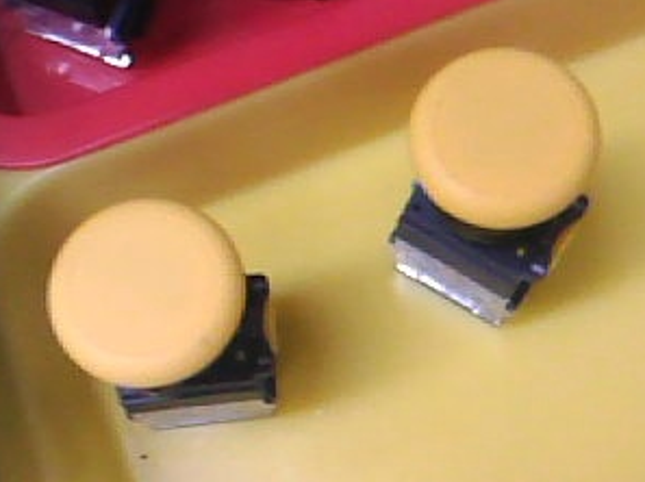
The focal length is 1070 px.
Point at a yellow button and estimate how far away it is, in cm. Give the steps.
Location: (502, 124)
Endpoints: (411, 138), (598, 138)
Size in pixels = 598 - 411 = 187 px
Actual size ~ 3.6 cm
Depth = focal length * actual size / size in pixels = 1070 * 3.6 / 187 = 20.6 cm
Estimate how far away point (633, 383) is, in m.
0.272
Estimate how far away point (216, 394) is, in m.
0.240
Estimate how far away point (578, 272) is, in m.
0.280
